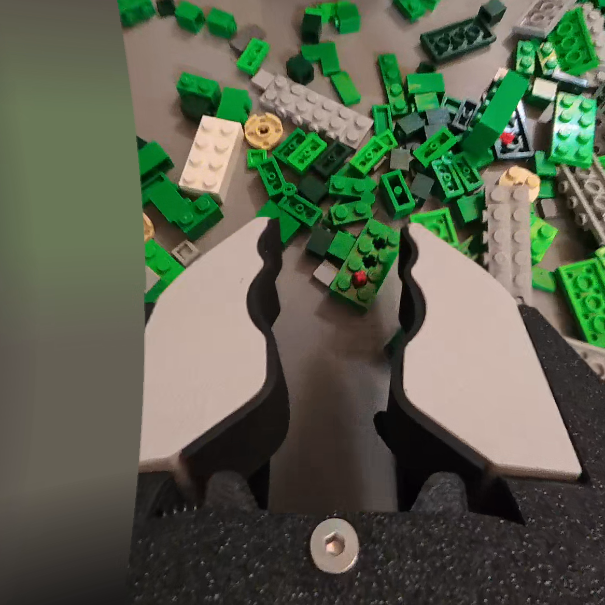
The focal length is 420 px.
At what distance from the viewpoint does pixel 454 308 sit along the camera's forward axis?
0.090 metres

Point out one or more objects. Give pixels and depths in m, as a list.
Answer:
- white brick [213,156]: 0.163 m
- long grey plate [315,104]: 0.169 m
- red stud [360,280]: 0.147 m

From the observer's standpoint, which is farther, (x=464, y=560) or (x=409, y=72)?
(x=409, y=72)

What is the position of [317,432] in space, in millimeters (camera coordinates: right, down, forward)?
(6, 44, 151)

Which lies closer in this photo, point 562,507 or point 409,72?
point 562,507

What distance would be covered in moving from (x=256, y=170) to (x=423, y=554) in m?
0.151

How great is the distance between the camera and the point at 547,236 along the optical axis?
0.151m

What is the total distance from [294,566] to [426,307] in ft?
0.184

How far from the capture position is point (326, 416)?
152mm

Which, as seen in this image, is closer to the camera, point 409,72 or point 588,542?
point 588,542

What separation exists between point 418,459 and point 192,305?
0.055 metres

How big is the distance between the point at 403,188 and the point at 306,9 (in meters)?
0.099

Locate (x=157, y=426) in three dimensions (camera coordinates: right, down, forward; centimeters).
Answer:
(-2.3, 1.9, 7.2)

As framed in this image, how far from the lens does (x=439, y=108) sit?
16.4 cm

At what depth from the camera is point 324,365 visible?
15.5cm

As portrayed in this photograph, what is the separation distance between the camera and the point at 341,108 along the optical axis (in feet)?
0.554

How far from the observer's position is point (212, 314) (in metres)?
0.092

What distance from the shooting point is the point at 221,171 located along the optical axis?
0.162 meters
